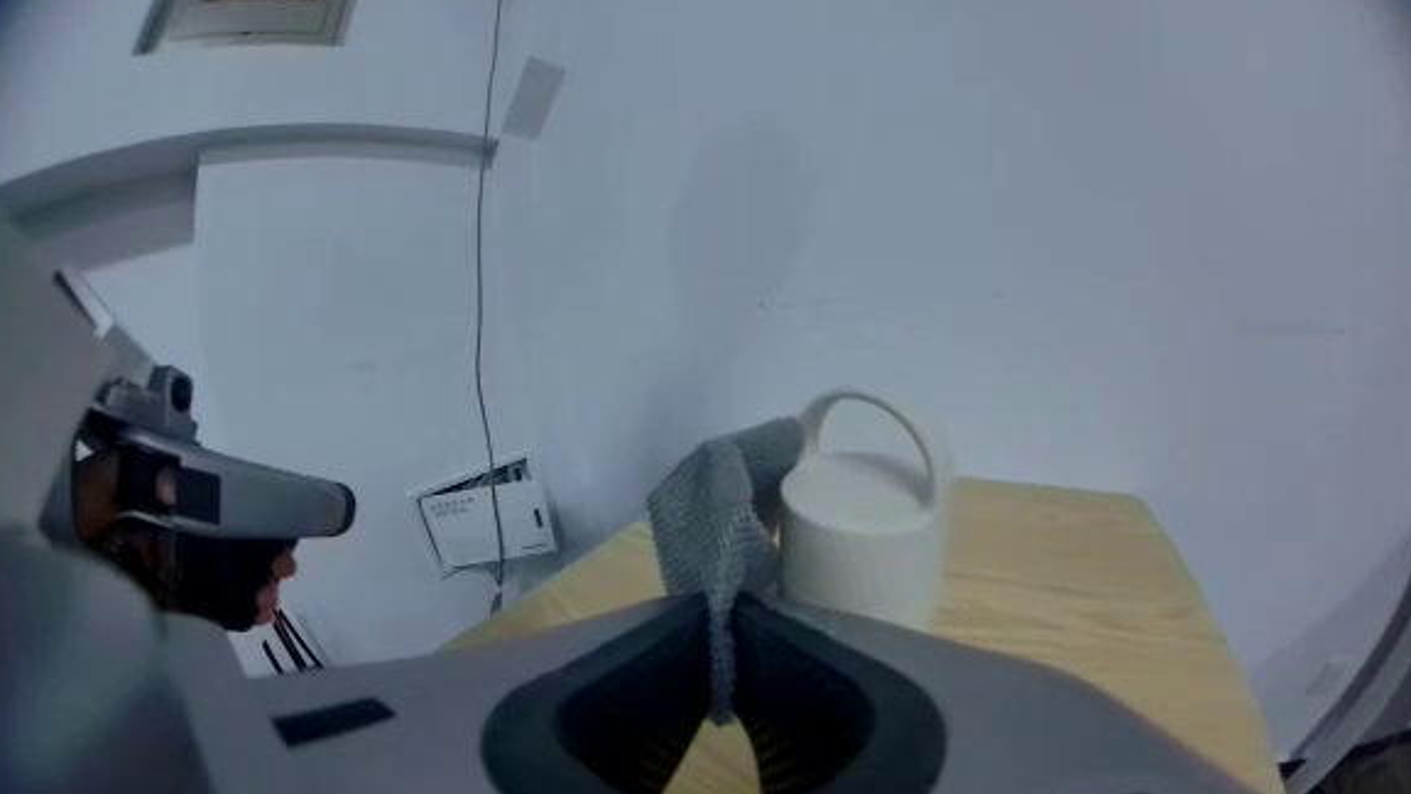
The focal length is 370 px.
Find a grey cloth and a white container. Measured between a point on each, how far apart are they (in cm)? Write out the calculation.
Grey cloth: at (711, 506), depth ≈ 9.4 cm
White container: at (868, 525), depth ≈ 9.6 cm
Difference across the image ≈ 4.4 cm
Depth difference = 9.6 − 9.4 = 0.2 cm
Straight-line distance = √(difference across the image² + depth difference²) = √(4.4² + 0.2²) = 4.4 cm
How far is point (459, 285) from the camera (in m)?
0.72
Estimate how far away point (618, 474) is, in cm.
88.0
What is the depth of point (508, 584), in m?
0.81
